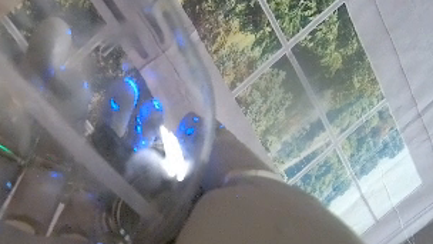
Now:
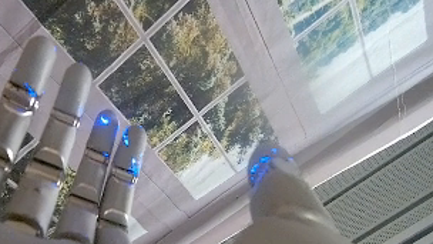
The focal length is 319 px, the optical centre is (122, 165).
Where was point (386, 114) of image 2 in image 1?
out of view
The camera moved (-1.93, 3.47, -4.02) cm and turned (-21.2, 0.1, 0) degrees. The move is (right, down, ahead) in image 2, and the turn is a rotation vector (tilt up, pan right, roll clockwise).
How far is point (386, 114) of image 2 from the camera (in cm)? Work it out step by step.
Match in image 1: out of view, so can't triangulate
Depth ≈ 72.6 cm
